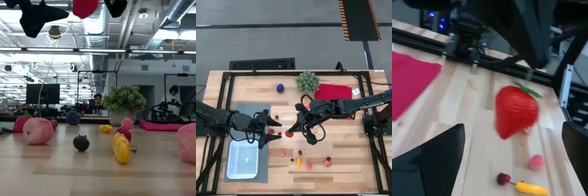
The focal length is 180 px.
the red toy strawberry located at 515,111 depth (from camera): 0.111 meters.
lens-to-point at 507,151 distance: 0.379 meters.
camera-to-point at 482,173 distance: 0.324 meters.
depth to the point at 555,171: 0.373 meters.
